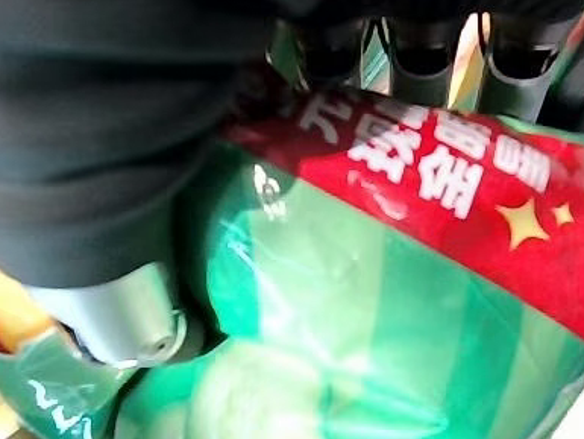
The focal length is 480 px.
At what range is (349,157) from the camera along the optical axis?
0.304 ft

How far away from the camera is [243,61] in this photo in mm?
67

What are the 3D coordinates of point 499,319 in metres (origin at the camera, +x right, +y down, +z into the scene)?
(0.038, 0.018, 0.083)

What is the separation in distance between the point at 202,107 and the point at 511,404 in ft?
0.229

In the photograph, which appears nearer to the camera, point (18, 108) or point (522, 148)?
point (18, 108)

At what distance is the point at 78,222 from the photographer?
0.069 meters

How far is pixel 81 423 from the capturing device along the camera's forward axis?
0.109 metres

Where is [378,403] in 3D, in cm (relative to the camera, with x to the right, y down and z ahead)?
(1.5, 3.2, 8.0)

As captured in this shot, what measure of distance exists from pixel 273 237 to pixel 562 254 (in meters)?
0.057

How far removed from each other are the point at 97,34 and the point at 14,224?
0.101 ft

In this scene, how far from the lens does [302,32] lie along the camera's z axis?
0.403 ft

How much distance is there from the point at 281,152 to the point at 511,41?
0.198 feet

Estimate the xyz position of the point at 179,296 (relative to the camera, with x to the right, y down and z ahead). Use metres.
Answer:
(-0.022, 0.015, 0.094)

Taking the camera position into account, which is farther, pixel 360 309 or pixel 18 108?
pixel 360 309

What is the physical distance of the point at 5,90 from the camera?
0.054 m

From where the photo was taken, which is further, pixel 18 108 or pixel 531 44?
pixel 531 44

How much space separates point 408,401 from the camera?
0.078 metres

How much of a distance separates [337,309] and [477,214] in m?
0.033

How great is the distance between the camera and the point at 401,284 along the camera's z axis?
0.295ft

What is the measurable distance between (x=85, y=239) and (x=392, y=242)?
5.2 centimetres

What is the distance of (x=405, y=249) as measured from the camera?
0.090 m
